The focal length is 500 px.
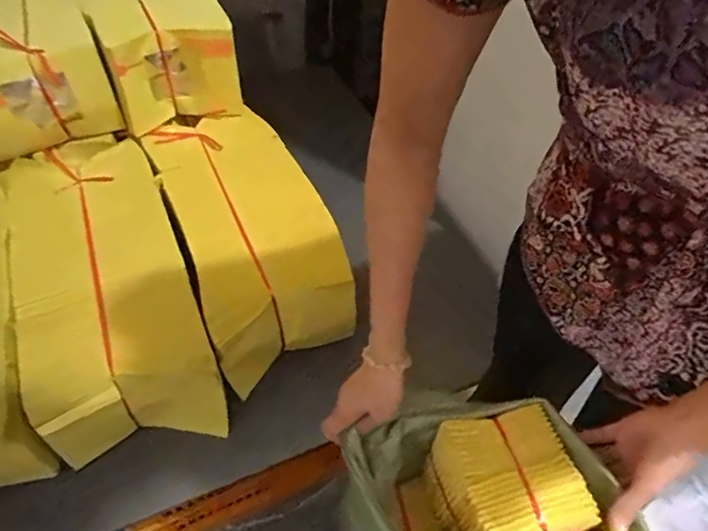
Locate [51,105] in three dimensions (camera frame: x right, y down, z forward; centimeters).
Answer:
(-52.2, -27.6, 84.7)

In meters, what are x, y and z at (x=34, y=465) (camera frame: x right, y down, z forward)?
(-0.427, 0.266, 0.655)

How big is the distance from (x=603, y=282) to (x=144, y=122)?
0.798 metres

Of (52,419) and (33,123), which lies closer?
(52,419)

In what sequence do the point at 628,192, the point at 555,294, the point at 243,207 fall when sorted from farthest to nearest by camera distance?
the point at 243,207 → the point at 555,294 → the point at 628,192

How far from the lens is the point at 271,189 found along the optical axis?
865 mm

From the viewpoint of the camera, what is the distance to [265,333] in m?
0.747

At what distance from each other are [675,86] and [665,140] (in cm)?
4.8

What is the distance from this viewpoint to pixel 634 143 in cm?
31.4

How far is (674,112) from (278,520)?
1046mm

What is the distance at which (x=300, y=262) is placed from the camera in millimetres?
738

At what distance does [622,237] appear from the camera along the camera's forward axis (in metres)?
0.489

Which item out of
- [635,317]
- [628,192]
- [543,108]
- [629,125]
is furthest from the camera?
[543,108]

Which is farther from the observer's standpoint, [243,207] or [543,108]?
[243,207]

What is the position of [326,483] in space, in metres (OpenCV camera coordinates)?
(-0.062, 0.471, 1.079)

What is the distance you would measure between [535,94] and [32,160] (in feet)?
2.769

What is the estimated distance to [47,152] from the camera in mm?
907

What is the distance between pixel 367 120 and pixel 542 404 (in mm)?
749

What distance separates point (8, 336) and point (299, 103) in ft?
2.195

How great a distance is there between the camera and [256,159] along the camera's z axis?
0.906m

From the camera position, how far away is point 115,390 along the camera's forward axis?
0.636m

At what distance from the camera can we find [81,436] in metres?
0.640

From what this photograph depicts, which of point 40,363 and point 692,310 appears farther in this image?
point 40,363
